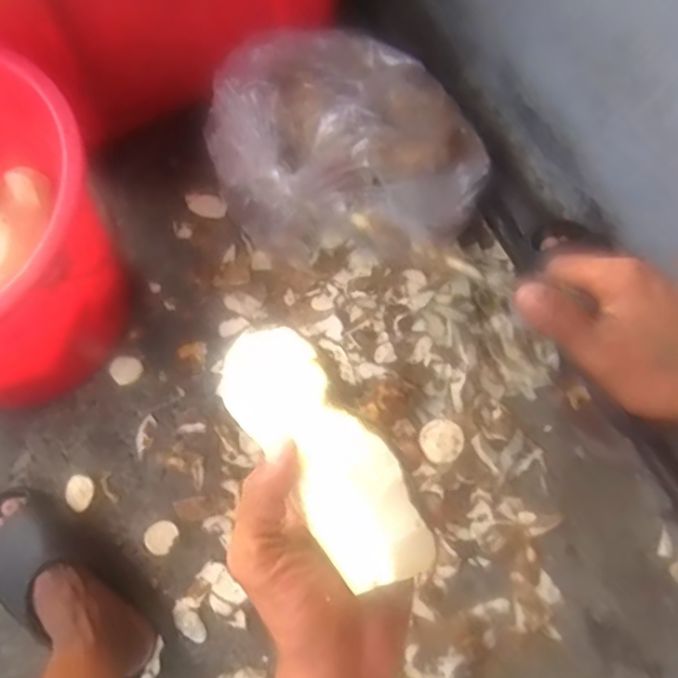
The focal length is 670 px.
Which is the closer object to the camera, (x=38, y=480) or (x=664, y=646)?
(x=664, y=646)

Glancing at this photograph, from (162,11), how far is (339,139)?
230mm

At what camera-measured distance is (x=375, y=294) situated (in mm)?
775

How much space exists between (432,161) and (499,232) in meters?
0.124

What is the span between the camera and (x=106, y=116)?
0.775 metres

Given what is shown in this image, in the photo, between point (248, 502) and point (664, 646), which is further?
point (664, 646)

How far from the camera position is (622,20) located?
1.965 feet

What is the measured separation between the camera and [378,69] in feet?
2.525

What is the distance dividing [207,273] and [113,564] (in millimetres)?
348

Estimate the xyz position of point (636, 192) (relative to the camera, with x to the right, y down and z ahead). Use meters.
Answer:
(0.294, -0.144, 0.670)

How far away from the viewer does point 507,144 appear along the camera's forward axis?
817 mm

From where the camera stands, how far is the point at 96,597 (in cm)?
62.8

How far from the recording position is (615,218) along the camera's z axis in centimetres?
71.5

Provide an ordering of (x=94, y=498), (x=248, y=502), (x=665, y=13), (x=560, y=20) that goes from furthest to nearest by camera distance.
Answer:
(x=94, y=498) > (x=560, y=20) > (x=665, y=13) > (x=248, y=502)

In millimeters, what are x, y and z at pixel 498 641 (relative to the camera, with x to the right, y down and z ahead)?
(165, 312, 695)

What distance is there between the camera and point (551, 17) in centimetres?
68.0

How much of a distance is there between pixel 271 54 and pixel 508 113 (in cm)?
29.1

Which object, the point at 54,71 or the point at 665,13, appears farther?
the point at 54,71

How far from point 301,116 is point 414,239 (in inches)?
7.27

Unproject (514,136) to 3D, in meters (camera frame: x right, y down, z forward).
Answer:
(0.213, -0.246, 0.819)

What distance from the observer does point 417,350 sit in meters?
0.755

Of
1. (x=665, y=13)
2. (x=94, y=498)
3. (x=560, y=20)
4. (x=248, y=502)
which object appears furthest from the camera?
(x=94, y=498)

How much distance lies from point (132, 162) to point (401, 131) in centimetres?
37.1
